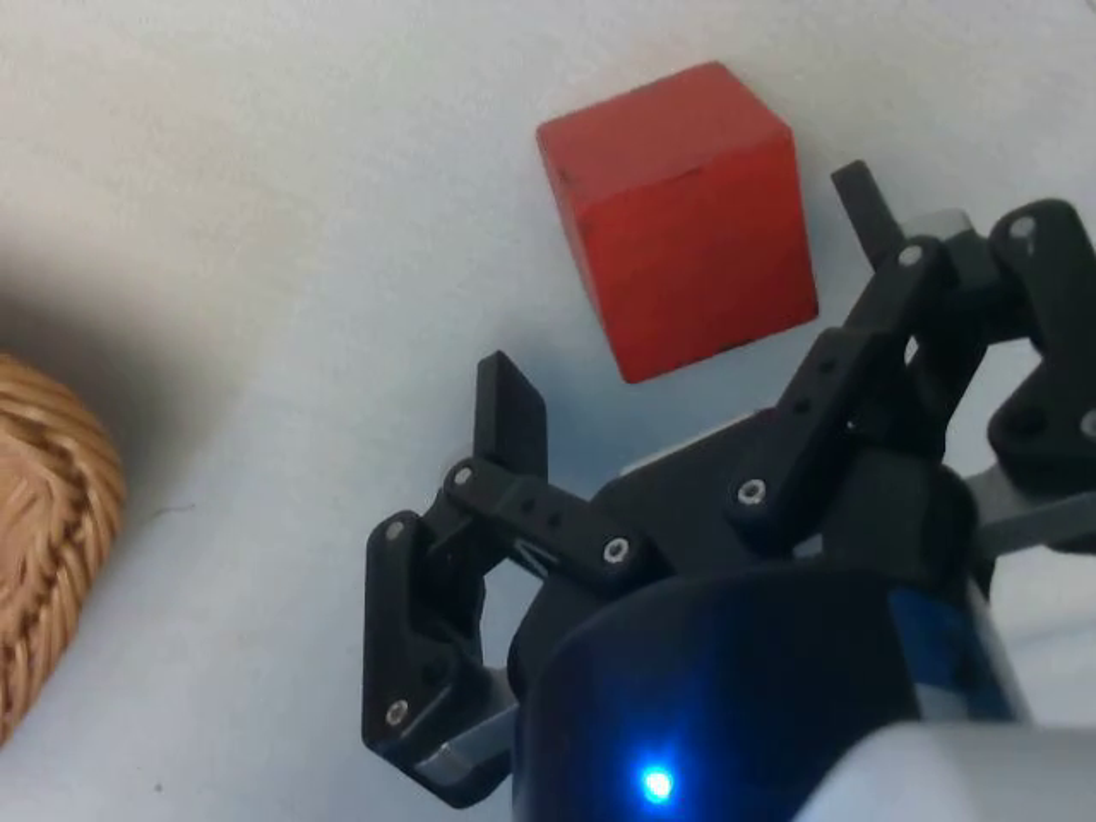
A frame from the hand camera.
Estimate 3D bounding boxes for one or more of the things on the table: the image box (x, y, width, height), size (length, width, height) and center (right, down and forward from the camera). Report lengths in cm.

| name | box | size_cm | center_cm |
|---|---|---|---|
| red cube | [538, 63, 279, 319] | [4.9, 4.8, 5.0] | [2.8, -4.7, 24.9] |

